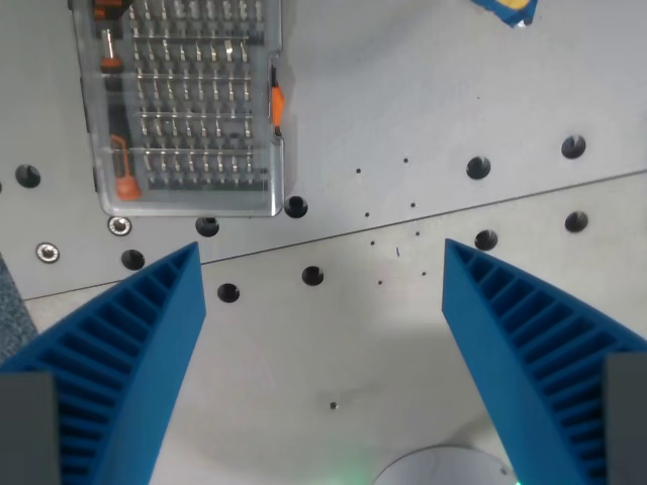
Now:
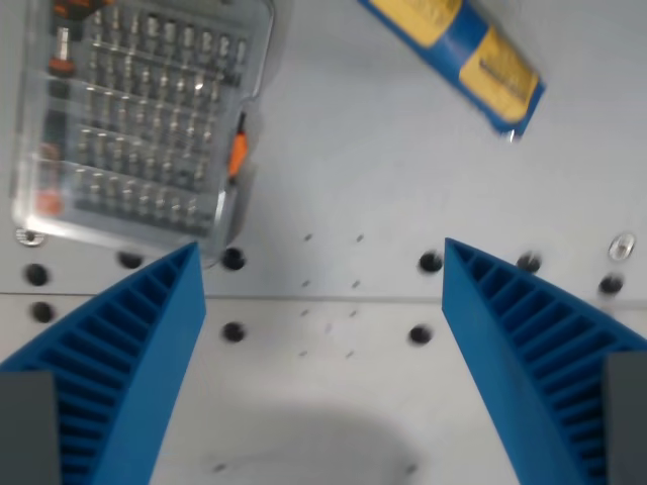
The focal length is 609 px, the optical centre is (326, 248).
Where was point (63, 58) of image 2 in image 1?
[110, 56]
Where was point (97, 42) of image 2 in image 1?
[136, 35]
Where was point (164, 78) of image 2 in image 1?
[198, 52]
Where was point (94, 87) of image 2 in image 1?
[142, 75]
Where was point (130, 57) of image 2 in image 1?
[166, 40]
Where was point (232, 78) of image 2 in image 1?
[255, 37]
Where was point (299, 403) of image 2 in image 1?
[387, 331]
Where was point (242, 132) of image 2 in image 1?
[276, 86]
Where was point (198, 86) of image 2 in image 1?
[229, 50]
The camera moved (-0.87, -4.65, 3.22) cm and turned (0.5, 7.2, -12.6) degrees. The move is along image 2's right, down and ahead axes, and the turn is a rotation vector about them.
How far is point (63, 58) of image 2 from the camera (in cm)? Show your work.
Match in image 1: (110, 56)
Lens distortion: small
Corrected for the turn = (110, 56) rotated by (-0.5, -7.2, 12.6) degrees = (71, -1)
Disparity in y = -1 - 58 = -59 px
Pixels from centre = -1 - 248 = -249 px
Depth = (focal length * move down - pixels from centre * move ahead) / disparity = (609 * (-4.65) - (-249) * 3.22) / (-59) = (-2831.85 - (-801.78)) / (-59) = -2030.07 / (-59) = 34.4 cm
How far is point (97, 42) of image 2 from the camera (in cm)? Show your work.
Match in image 1: (136, 35)
Lens distortion: small
Corrected for the turn = (136, 35) rotated by (-0.5, -7.2, 12.6) degrees = (103, -15)
Disparity in y = -15 - 42 = -57 px
Pixels from centre = -15 - 248 = -263 px
Depth = (focal length * move down - pixels from centre * move ahead) / disparity = (609 * (-4.65) - (-263) * 3.22) / (-57) = (-2831.85 - (-846.86)) / (-57) = -1984.99 / (-57) = 34.8 cm
